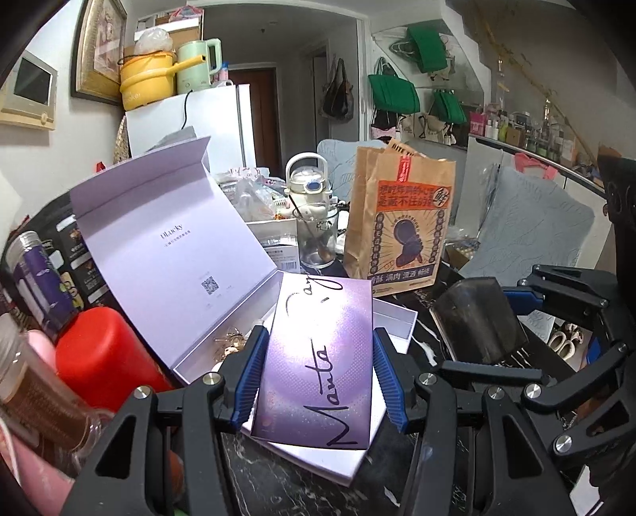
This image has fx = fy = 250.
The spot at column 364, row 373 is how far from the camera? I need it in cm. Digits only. 10.1
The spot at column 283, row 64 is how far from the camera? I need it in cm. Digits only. 264.4
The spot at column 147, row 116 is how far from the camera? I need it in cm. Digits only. 59.9
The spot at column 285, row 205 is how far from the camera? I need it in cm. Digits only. 52.8
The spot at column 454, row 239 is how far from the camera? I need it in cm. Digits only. 152.7
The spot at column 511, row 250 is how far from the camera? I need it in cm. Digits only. 67.9
